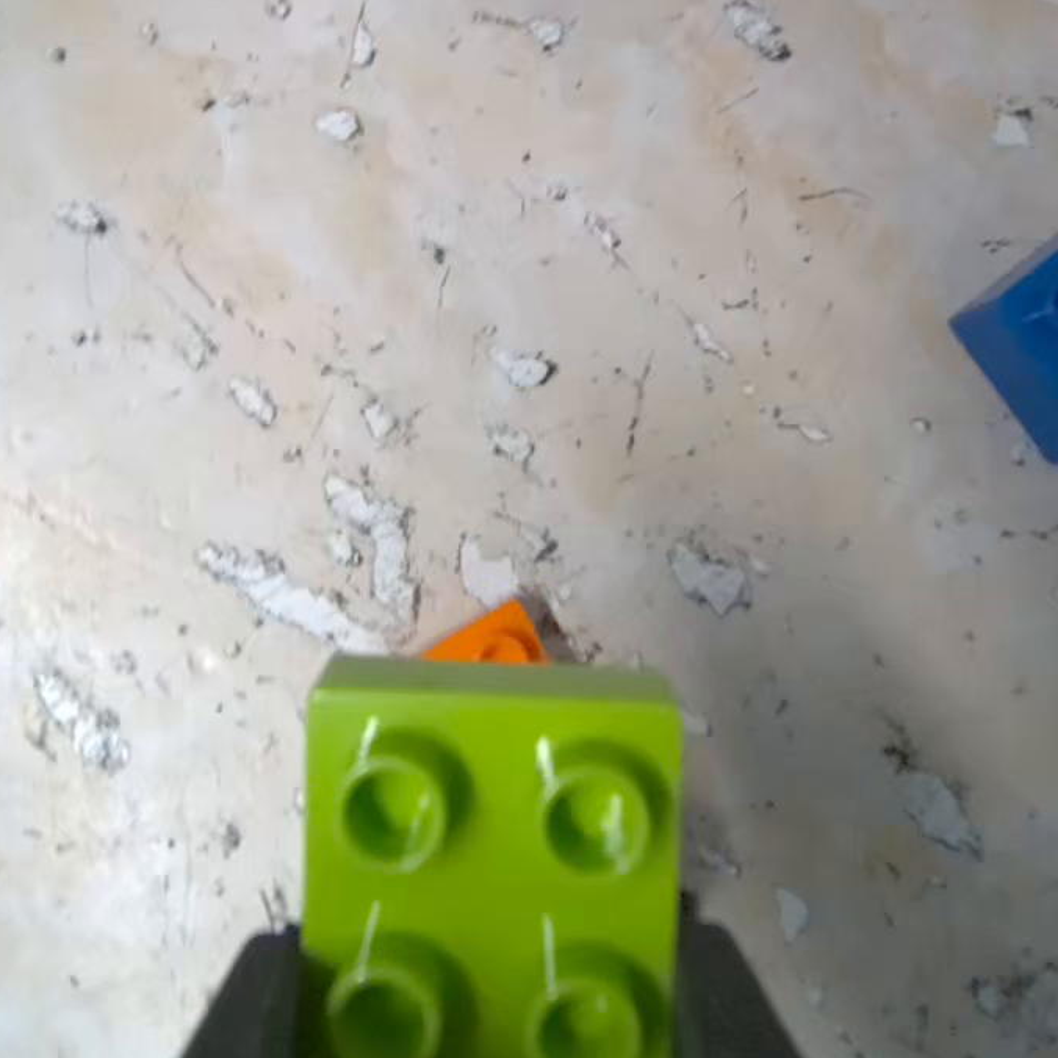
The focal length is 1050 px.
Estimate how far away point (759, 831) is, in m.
0.185
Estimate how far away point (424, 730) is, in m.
0.083
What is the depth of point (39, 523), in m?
0.190
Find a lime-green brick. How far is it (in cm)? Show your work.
Position in the image: (485, 780)
Endpoints: (307, 1003), (670, 1011)
Size in the image = √((670 - 307)² + (1011 - 1003)²) = 363 px
Physical size ≈ 2.8 cm
Depth = focal length × physical size / size in the image = 1050 × 2.8 / 363 = 8.1 cm
